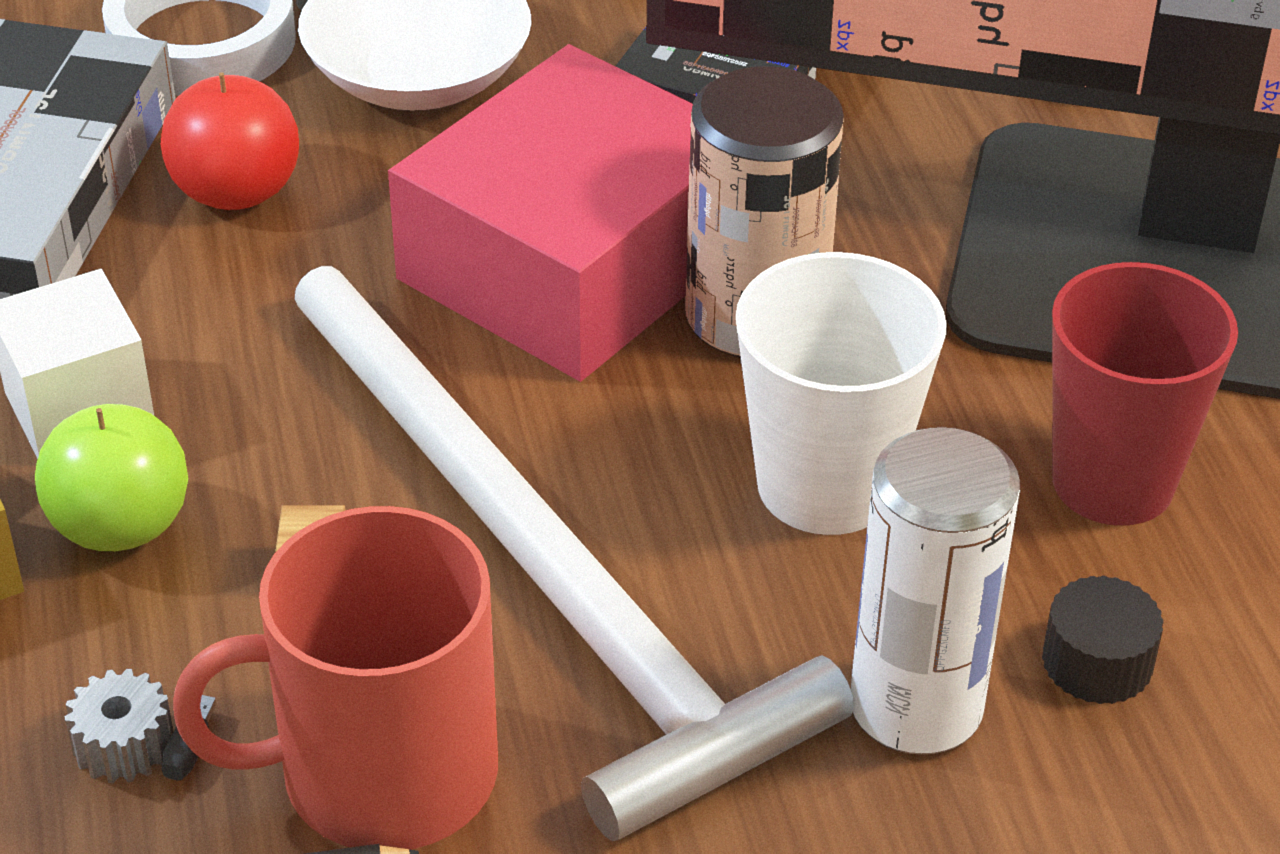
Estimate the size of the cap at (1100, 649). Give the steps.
Physical span ~ 5.2 cm
Edge pixels: (1091, 701), (1114, 577)
Span in pixels = sqrt((1114 - 1091)**2 + (701 - 577)**2) = 126 px
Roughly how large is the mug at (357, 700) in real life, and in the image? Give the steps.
Physical span ~ 12.6 cm
Edge pixels: (292, 803), (463, 534)
Span in pixels = sqrt((463 - 292)**2 + (803 - 534)**2) = 319 px
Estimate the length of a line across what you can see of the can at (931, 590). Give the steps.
Physical span ~ 5.1 cm
Edge pixels: (862, 583), (1001, 598)
Span in pixels = sqrt((1001 - 862)**2 + (598 - 583)**2) = 140 px
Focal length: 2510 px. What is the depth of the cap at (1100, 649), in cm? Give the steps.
Depth = focal length * physical span / span in pixels = 2510 * 5.2 / 126 = 103.6 cm
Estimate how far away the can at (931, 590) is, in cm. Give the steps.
Depth = focal length * physical span / span in pixels = 2510 * 5.1 / 140 = 91.4 cm
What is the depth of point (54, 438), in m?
1.036
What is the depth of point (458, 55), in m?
1.313
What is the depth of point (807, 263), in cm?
105.5
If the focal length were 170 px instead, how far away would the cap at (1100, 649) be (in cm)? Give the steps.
Depth = focal length * physical span / span in pixels = 170 * 5.2 / 126 = 7.0 cm
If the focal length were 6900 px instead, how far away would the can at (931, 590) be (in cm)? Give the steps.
Depth = focal length * physical span / span in pixels = 6900 * 5.1 / 140 = 251.4 cm
